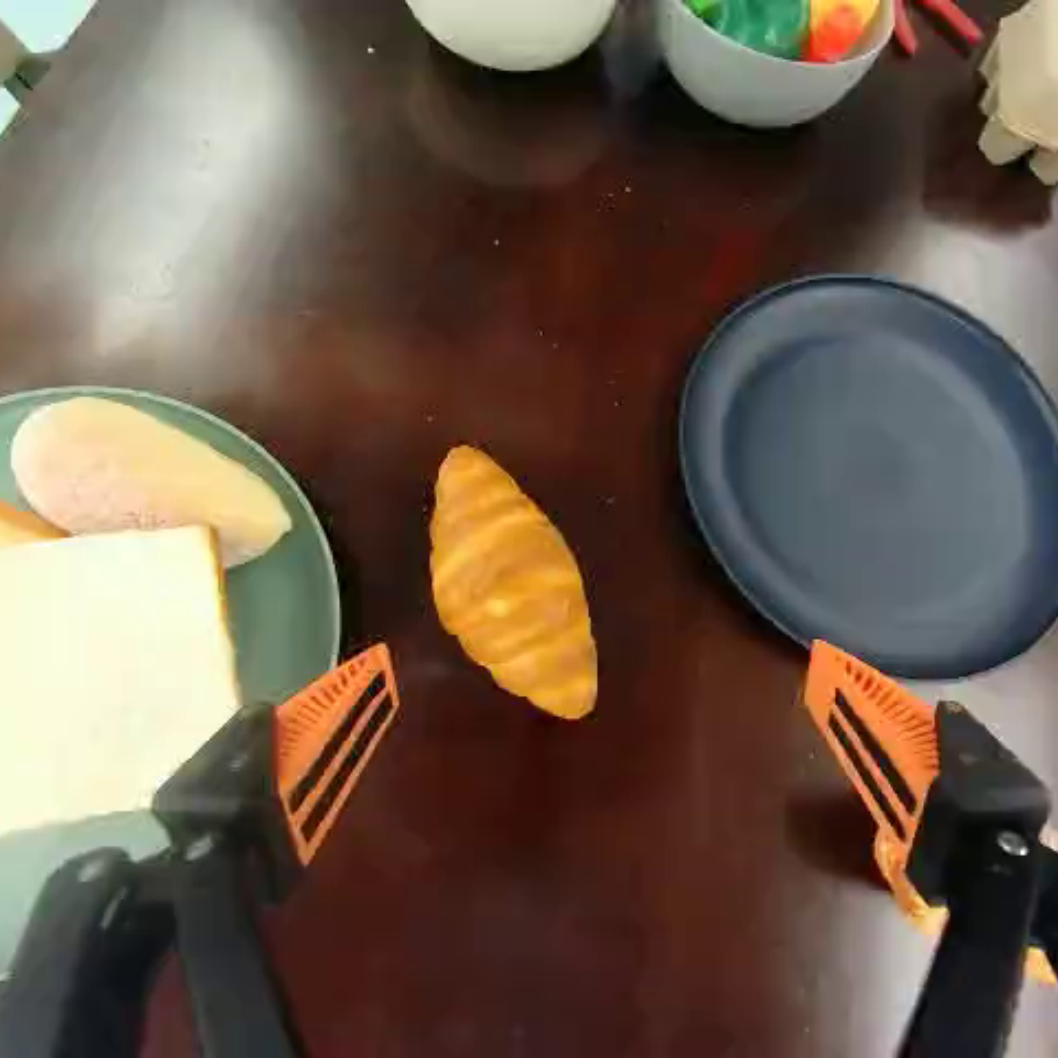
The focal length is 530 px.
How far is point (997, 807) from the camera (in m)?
0.10
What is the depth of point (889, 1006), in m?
0.25
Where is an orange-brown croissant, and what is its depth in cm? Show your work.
Location: (510, 583)
Edge pixels: (434, 502), (596, 691)
Apparent span = sqrt((596 - 434)^2 + (691 - 502)^2) = 249 px
True span ≈ 11.8 cm
Depth = focal length * true span / apparent span = 530 * 11.8 / 249 = 25.1 cm
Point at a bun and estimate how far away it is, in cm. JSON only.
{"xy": [146, 477], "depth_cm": 20.8}
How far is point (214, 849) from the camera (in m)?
0.10
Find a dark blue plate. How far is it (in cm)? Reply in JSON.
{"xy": [882, 472], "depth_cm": 32.1}
